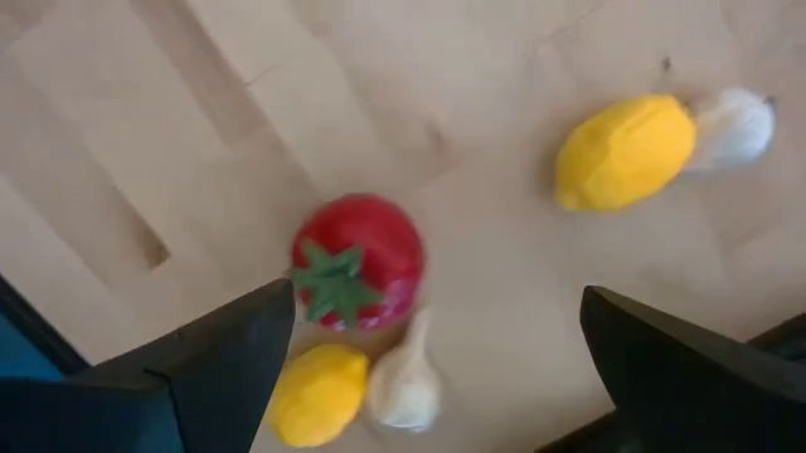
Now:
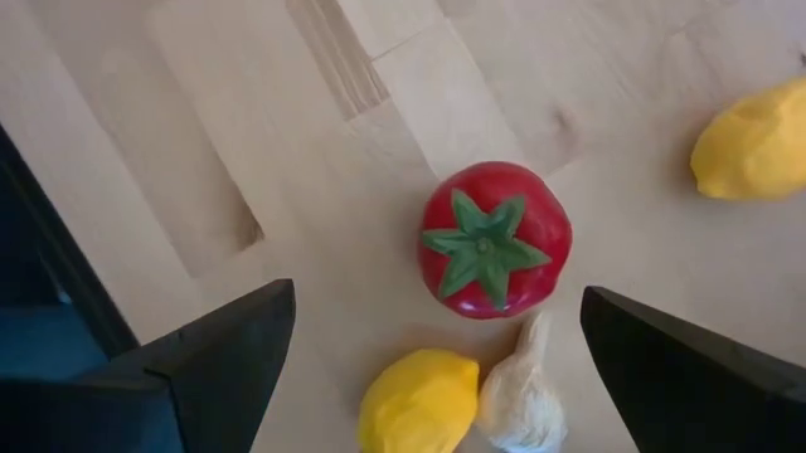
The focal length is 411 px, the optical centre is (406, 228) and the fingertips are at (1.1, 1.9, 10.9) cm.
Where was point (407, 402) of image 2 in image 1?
[298, 397]
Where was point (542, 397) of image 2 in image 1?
[414, 383]
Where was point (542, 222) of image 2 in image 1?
[387, 258]
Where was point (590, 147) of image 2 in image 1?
[463, 158]
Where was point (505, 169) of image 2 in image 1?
[361, 206]
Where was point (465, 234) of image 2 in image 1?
[320, 273]
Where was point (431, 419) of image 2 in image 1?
[317, 409]
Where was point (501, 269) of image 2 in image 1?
[351, 302]
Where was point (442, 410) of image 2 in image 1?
[327, 402]
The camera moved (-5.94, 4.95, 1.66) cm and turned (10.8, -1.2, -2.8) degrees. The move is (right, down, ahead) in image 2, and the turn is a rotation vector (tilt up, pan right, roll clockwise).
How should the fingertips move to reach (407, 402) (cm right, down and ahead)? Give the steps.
In image 1: (298, 397)
Lens distortion: small
Without the rotation = (298, 397) rotated by (-10.8, 1.2, 2.8) degrees = (286, 489)
Shift in x = 286 - 407 = -121 px
Pixels from centre = 286 - 406 = -120 px
Depth = (focal length * move right - pixels from centre * move ahead) / shift = (411 * (-5.94) - (-120) * 1.66) / (-121) = (-2441.34 - (-199.2)) / (-121) = -2242.14 / (-121) = 18.5 cm
Right of the camera = (x - centre x) * depth / focal length = (407 - 406) * 18.5 / 411 = 0.0 cm
Down from the camera = (y - centre y) * depth / focal length = (402 - 228) * 18.5 / 411 = 7.8 cm
From the fingertips = (right, down, depth) - fingertips = (0.0, 7.8, 18.5) - (1.1, 1.9, 10.9) = (-1.1, 5.9, 7.6) cm
Would closing now pinch that exact spot? no
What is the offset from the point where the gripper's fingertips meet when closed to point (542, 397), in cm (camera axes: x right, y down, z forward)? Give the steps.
In image 1: (414, 383)
Lens distortion: small
Without the rotation = (414, 383) rotated by (-10.8, 1.2, 2.8) degrees = (413, 480)
Shift in x = 413 - 542 = -129 px
Pixels from centre = 413 - 406 = 7 px
Depth = (focal length * move right - pixels from centre * move ahead) / shift = (411 * (-5.94) - 7 * 1.66) / (-129) = (-2441.34 - 11.62) / (-129) = -2452.96 / (-129) = 19.0 cm
Right of the camera = (x - centre x) * depth / focal length = (542 - 406) * 19.0 / 411 = 6.3 cm
Down from the camera = (y - centre y) * depth / focal length = (397 - 228) * 19.0 / 411 = 7.8 cm
From the fingertips = (right, down, depth) - fingertips = (6.3, 7.8, 19.0) - (1.1, 1.9, 10.9) = (5.2, 5.9, 8.1) cm
Would closing now pinch that exact spot? no
